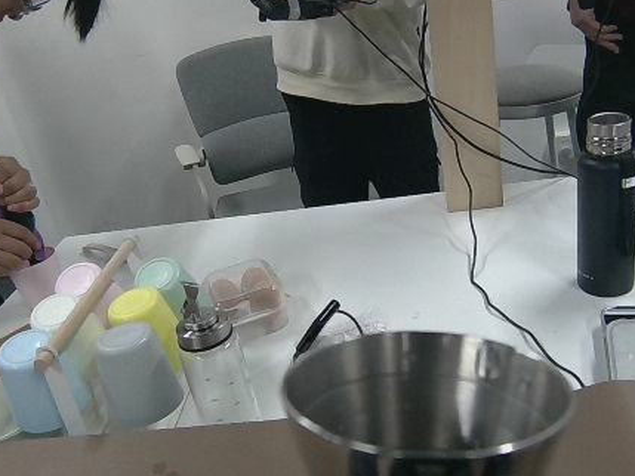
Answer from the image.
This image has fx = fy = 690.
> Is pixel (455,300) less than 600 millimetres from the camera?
No.
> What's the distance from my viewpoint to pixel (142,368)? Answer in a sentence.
I'd say 654 millimetres.
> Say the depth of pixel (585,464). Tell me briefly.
495 millimetres from the camera.
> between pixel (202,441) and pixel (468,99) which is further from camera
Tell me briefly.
pixel (468,99)
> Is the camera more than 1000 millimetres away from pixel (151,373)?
No.
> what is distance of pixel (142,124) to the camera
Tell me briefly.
2464 millimetres.
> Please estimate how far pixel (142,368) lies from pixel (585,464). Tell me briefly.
Around 397 millimetres, point to point.
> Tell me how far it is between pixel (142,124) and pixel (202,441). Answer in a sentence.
They're about 2020 millimetres apart.
